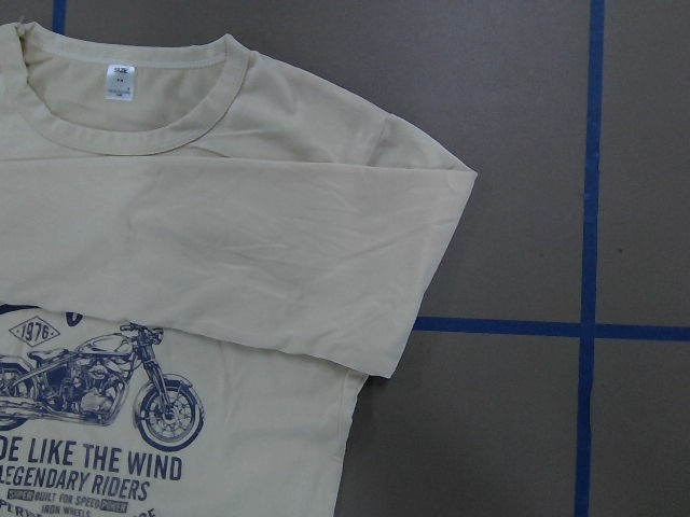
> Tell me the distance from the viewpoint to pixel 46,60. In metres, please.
0.374
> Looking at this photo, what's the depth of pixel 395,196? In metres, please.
0.352
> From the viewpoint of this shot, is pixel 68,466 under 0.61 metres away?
Yes
